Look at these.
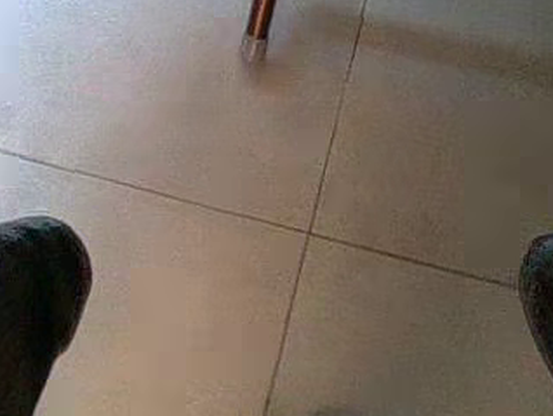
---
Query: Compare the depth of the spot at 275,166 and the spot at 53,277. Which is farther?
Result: Between the spot at 275,166 and the spot at 53,277, the object deeper in the scene is the spot at 275,166.
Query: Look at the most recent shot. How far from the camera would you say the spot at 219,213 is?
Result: As far as I can tell, the spot at 219,213 is 64.4 centimeters from the camera.
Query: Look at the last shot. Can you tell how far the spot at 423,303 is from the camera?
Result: The spot at 423,303 appears at a camera distance of 64.1 centimeters.
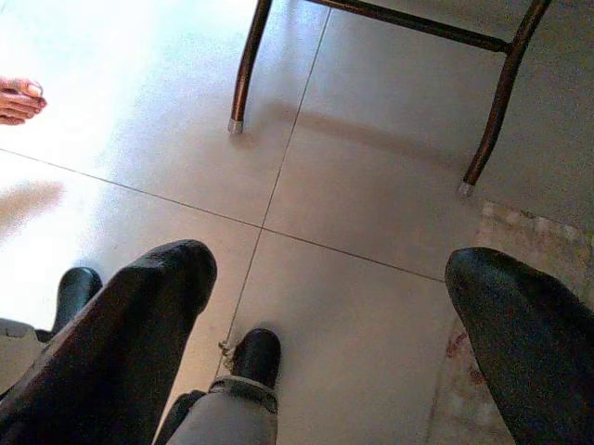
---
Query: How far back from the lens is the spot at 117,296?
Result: The distance from the camera to the spot at 117,296 is 6.8 centimeters.
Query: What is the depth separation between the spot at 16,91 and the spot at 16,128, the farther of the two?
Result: From the camera, the spot at 16,128 is more distant than the spot at 16,91 by 11.5 centimeters.
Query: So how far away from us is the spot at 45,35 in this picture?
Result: From the viewpoint of this photo, the spot at 45,35 is 67.2 centimeters away.
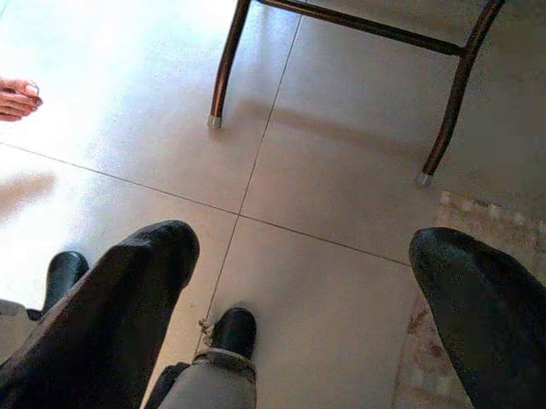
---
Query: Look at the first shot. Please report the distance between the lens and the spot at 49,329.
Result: The camera sees the spot at 49,329 at a depth of 9.2 centimeters.
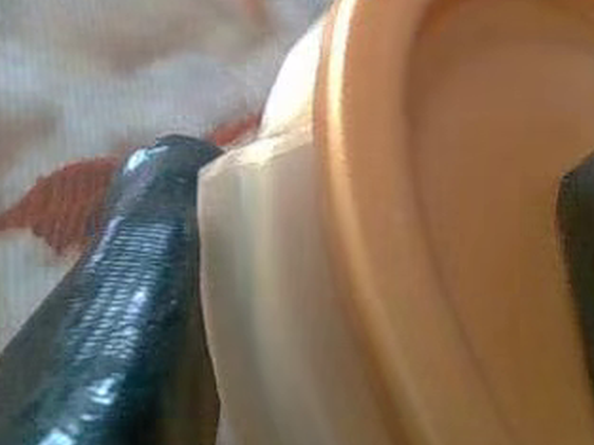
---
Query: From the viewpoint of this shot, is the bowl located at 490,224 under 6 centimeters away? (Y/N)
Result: N
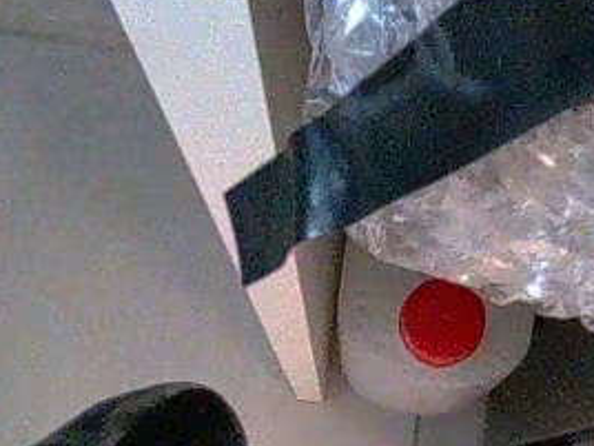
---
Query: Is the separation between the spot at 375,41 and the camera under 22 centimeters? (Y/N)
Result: Y
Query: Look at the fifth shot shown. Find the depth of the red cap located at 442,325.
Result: From where the picture was taken, the red cap located at 442,325 is about 46.0 centimeters away.
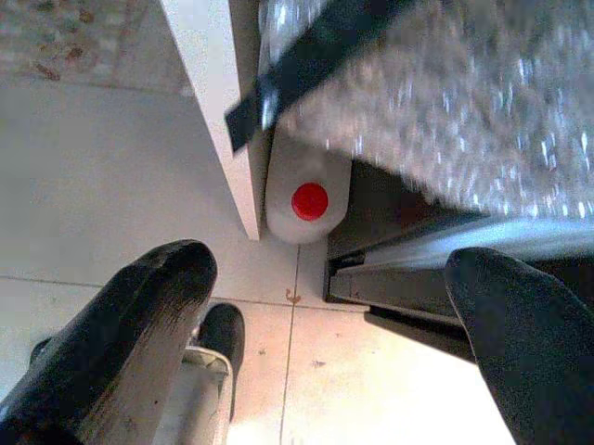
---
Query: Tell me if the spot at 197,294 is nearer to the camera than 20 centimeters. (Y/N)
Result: Y
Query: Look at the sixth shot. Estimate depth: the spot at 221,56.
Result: The spot at 221,56 has a depth from the camera of 13.4 centimeters.
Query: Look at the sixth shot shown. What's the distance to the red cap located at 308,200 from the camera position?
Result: The red cap located at 308,200 appears at a camera distance of 47.1 centimeters.
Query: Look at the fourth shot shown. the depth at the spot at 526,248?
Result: The distance between the lens and the spot at 526,248 is 10.1 centimeters.
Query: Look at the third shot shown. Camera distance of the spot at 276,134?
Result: The range from the camera to the spot at 276,134 is 65.8 centimeters.
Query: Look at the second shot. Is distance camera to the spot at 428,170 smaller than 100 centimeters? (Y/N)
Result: Y
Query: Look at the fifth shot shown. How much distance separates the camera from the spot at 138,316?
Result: The spot at 138,316 lies at roughly 68.2 centimeters from the camera.
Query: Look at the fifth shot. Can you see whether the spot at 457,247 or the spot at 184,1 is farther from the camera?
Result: Of the spot at 457,247 and the spot at 184,1, the one farther from the camera is the spot at 184,1.
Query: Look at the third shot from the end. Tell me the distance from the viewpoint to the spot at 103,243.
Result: The spot at 103,243 lies at roughly 8.1 centimeters from the camera.
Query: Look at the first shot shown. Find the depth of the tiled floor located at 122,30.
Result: As far as I can tell, the tiled floor located at 122,30 is 66.9 centimeters from the camera.
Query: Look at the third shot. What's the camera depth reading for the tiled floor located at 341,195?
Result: As far as I can tell, the tiled floor located at 341,195 is 64.5 centimeters from the camera.
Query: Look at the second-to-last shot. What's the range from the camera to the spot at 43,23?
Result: The distance from the camera to the spot at 43,23 is 74.3 centimeters.
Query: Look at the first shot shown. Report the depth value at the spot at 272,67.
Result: The range from the camera to the spot at 272,67 is 66.8 centimeters.
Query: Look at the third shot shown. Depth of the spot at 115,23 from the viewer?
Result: From the lens, the spot at 115,23 is about 68.7 centimeters away.
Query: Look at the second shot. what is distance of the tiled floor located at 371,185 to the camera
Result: The tiled floor located at 371,185 has a depth from the camera of 64.6 centimeters.
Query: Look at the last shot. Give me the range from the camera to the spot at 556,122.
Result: From the lens, the spot at 556,122 is about 10.2 centimeters away.
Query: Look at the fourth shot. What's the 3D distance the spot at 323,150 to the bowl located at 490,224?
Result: The distance from the spot at 323,150 to the bowl located at 490,224 is 3.3 centimeters.
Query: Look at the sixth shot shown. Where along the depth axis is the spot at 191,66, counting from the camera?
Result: The spot at 191,66 sits 14.0 centimeters from the camera.
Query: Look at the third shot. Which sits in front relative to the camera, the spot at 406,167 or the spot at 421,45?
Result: Between the spot at 406,167 and the spot at 421,45, the one closer to the camera is the spot at 421,45.
